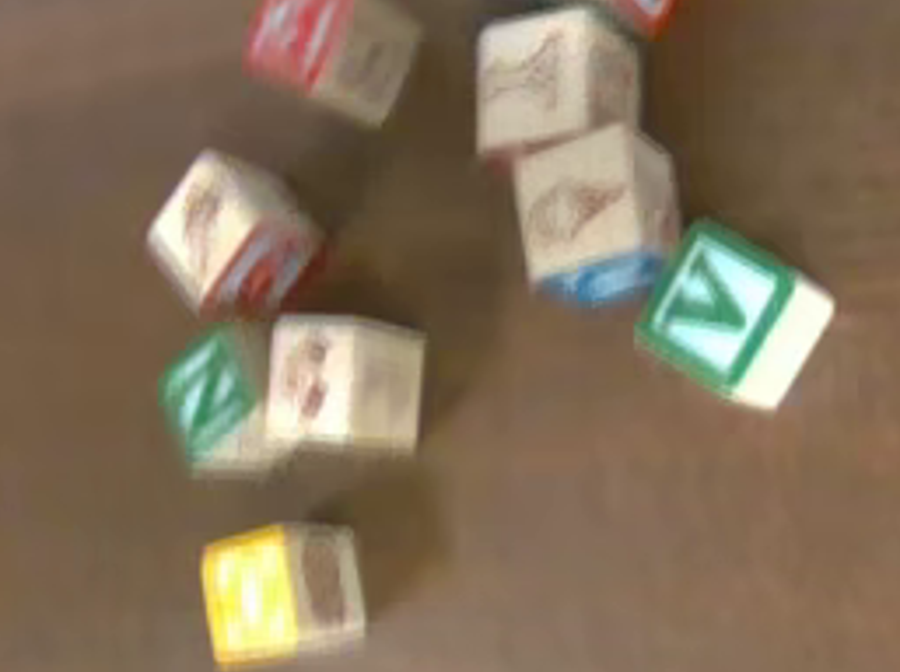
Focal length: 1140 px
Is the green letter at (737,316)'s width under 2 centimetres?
No.

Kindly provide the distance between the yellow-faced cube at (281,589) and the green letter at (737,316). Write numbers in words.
Fourteen centimetres.

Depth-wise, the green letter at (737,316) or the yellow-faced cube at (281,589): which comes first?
The green letter.

